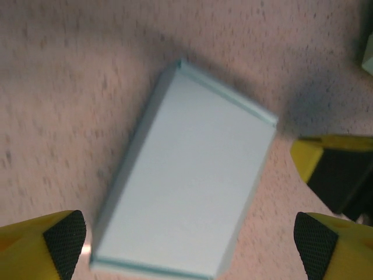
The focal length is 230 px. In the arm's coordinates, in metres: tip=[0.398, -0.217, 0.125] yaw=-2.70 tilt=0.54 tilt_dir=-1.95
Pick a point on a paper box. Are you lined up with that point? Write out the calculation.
Paper box: at (192, 175)
Where the gripper would land: (147, 177)
Gap right in the picture ≈ 0.034 m
Gap up in the picture ≈ -0.003 m
Picture right, in the arm's axes = (cos(yaw), sin(yaw)) = (cos(-2.70), sin(-2.70)) = (-0.904, -0.427)
Picture up, in the arm's axes = (-sin(yaw), cos(yaw)) = (0.427, -0.904)
Move = gap right · picture right + gap up · picture up = 0.034 · (-0.904, -0.427) + (-0.003) · (0.427, -0.904) = (-0.032, -0.012) m
Target = tip + move = (0.398, -0.217) + (-0.032, -0.012) = (0.366, -0.229) m
Distance to move = √((-0.032)² + (-0.012)²) = 0.034 m
Lined up (within 0.02 m)? 0.034 ≥ 0.02, so no
